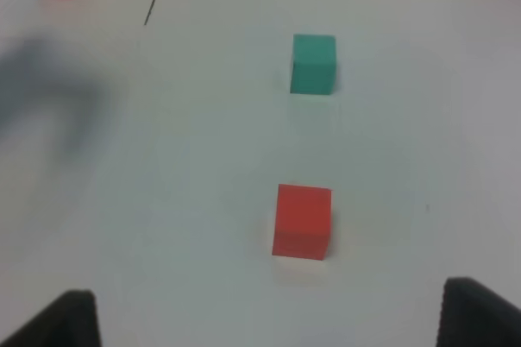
Looking at the image, how far left or right of the fingertips is the red block at <303, 213>, in metres? A rough figure will do. Answer: 0.05 metres to the right
Along the gripper's pointing direction, would the teal block at <315, 51> lie beyond a 0.7 metres advance? Answer: no
Left of the end effector or right of it, where's the teal block at <315, 51>? Answer: right
Moving forward 0.19 metres along where it's aimed, does the hand stay short of the red block at <303, 213>? Answer: yes
